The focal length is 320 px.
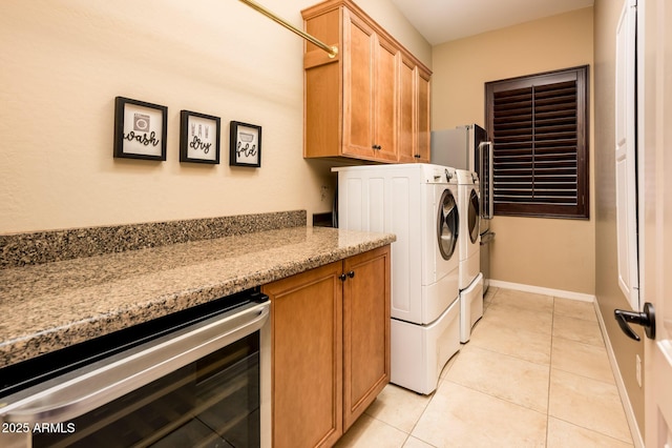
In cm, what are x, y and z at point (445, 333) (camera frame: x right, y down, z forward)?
(73, 73, 212)

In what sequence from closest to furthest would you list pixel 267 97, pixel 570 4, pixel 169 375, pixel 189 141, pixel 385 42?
pixel 169 375, pixel 189 141, pixel 267 97, pixel 385 42, pixel 570 4

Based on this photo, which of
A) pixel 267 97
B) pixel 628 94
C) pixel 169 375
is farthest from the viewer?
pixel 267 97

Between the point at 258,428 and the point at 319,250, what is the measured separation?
633mm

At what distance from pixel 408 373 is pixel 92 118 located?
2013 mm

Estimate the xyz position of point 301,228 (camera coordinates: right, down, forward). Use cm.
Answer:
(-22, 3, 207)

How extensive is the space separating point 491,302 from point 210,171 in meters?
3.11

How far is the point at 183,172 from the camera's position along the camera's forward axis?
1.52 meters

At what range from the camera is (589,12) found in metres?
3.27

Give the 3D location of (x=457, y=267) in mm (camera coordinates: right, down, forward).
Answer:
(885, 318, 2326)

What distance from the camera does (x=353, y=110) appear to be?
2.10 m

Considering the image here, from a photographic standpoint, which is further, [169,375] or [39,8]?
[39,8]

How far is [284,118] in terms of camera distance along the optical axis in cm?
204

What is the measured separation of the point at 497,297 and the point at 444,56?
120 inches

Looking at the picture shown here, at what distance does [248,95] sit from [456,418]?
2.09 m

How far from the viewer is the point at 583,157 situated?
335 centimetres

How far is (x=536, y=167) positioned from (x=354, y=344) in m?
3.26

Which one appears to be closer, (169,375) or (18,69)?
(169,375)

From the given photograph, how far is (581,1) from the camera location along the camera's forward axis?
3.16 m

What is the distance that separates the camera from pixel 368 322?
157 centimetres

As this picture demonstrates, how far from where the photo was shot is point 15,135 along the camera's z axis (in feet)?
3.44

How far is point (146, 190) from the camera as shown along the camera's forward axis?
1386mm

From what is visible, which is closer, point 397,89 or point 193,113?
point 193,113
